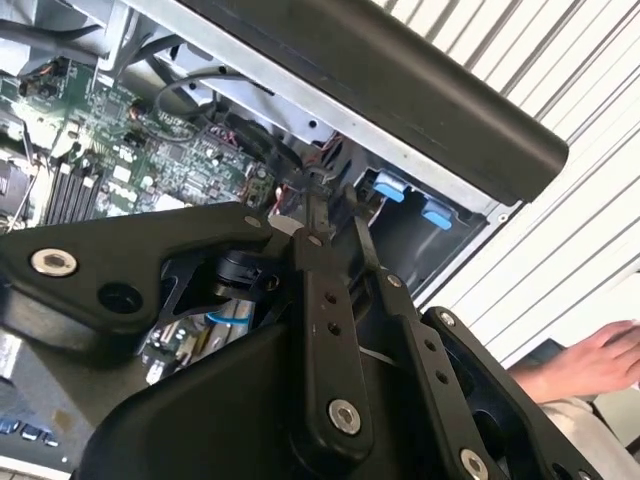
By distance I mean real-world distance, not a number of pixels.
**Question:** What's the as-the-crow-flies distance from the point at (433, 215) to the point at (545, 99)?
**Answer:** That's roughly 19.6 cm.

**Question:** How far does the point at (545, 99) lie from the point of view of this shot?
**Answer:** It's roughly 32.0 cm from the lens.

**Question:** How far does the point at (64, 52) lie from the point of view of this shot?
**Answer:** I'd say 24.0 cm.

